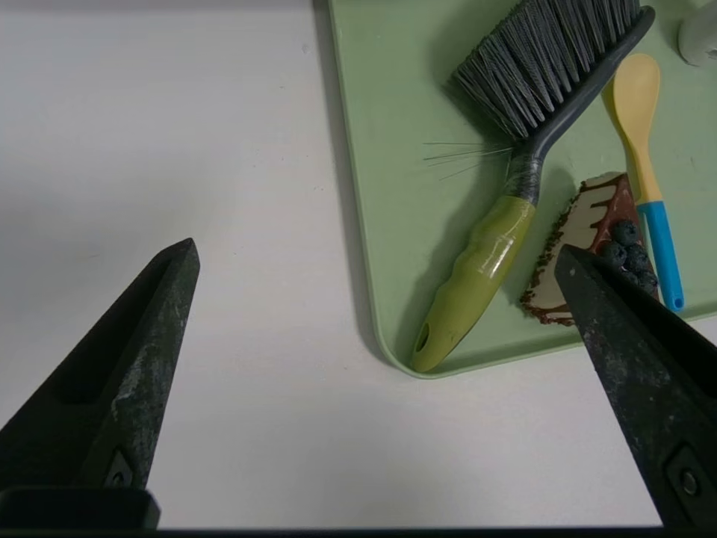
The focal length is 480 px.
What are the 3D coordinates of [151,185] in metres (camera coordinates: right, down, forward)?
(-0.110, -0.044, 0.252)

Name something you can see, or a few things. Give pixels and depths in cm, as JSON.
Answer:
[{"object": "brush handle", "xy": [473, 284], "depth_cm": 27.6}]

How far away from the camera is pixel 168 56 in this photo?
10.14 inches

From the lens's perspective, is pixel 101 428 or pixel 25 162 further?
pixel 25 162

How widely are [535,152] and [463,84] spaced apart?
5.9cm

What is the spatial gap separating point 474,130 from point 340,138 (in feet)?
0.295

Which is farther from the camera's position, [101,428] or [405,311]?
[405,311]

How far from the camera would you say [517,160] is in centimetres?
29.3

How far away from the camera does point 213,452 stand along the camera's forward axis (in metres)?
0.255

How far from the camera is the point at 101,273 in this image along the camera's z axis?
24.2cm

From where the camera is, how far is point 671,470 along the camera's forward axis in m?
0.084

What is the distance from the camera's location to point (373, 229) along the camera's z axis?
11.28 inches

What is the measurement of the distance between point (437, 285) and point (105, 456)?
24.4 cm

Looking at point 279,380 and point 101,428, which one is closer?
point 101,428

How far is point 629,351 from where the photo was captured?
94mm

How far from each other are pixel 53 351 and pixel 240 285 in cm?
9.8

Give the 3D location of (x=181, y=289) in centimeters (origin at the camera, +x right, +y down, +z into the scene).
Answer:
(-4.1, 0.5, 10.9)

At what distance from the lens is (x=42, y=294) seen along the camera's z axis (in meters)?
0.233
